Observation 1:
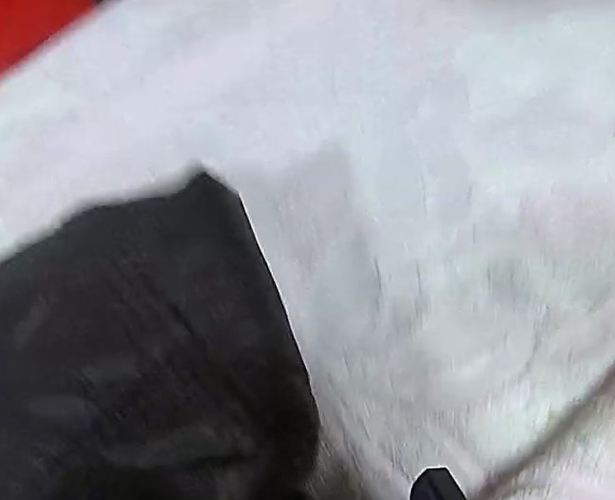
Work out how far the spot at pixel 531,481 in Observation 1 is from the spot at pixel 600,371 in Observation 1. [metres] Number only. 0.043
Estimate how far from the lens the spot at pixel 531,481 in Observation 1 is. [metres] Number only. 0.160
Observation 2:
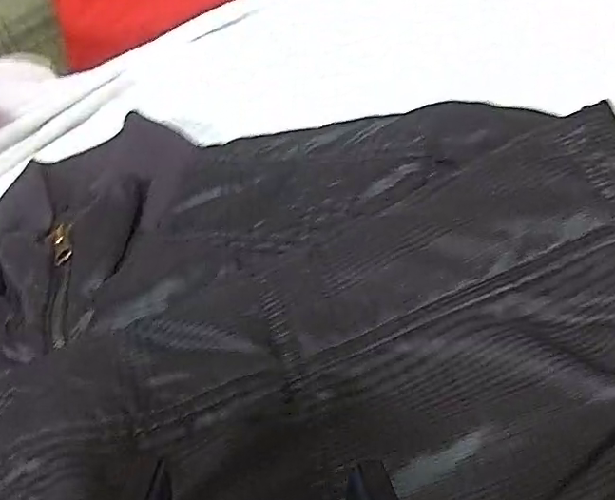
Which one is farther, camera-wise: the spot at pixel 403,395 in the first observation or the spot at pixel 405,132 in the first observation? spot at pixel 405,132 in the first observation
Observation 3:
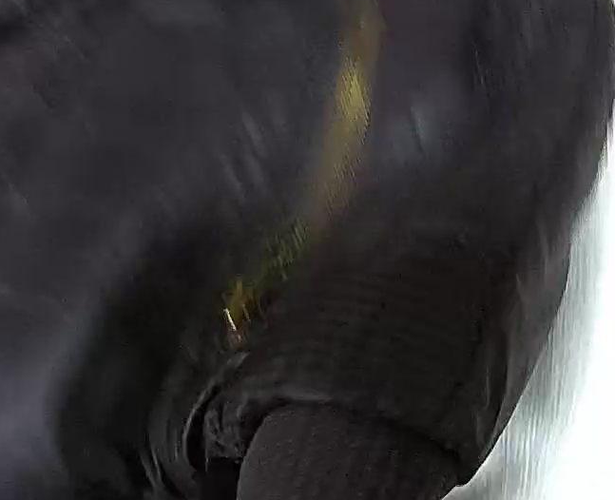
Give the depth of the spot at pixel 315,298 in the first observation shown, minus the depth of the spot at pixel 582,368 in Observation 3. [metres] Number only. 0.051
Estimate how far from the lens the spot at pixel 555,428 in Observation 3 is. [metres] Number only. 0.168
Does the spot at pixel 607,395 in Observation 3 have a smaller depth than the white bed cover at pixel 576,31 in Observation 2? Yes.
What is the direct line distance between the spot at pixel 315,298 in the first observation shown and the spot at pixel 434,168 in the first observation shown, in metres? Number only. 0.077
